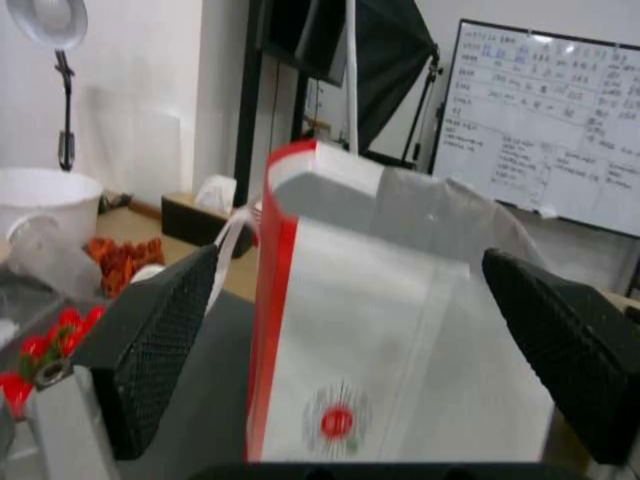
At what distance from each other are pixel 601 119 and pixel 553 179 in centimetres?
37.7

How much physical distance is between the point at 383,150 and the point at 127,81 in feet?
6.675

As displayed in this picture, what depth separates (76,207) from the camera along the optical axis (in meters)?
0.646

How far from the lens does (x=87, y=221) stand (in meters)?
0.692

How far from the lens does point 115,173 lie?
3.218ft

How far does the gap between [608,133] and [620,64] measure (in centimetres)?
31.3

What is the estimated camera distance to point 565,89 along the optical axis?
2.106m

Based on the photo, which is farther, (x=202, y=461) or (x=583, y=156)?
(x=583, y=156)

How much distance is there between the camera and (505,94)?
7.183ft

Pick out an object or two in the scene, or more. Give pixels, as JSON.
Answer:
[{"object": "bag", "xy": [373, 320]}]

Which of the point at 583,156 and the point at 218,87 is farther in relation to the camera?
the point at 583,156

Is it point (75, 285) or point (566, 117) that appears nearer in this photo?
point (75, 285)

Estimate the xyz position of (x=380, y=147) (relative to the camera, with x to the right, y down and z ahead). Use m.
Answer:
(0.484, -0.576, 2.629)

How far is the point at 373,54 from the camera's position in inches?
48.47

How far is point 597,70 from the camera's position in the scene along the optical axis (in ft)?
6.719

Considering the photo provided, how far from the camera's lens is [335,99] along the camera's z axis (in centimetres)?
263.1

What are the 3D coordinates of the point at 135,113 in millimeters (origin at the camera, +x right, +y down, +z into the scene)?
(-503, -262, 871)

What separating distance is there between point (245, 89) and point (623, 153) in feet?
8.215
